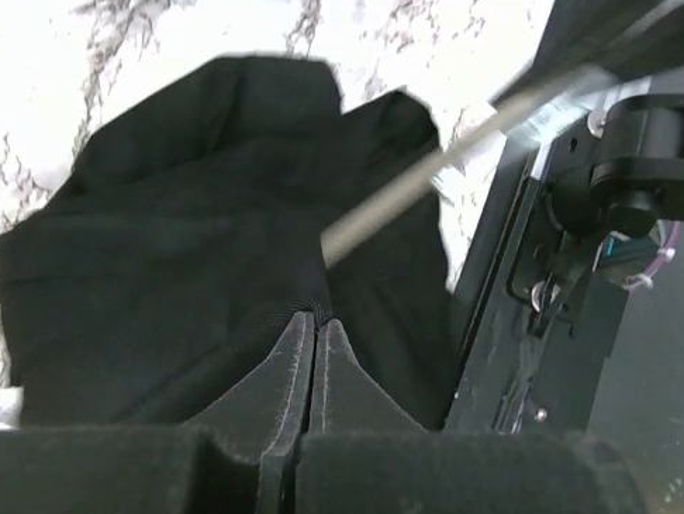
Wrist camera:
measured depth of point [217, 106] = 41.2 cm
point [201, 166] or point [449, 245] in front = point [201, 166]
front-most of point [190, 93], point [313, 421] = point [313, 421]
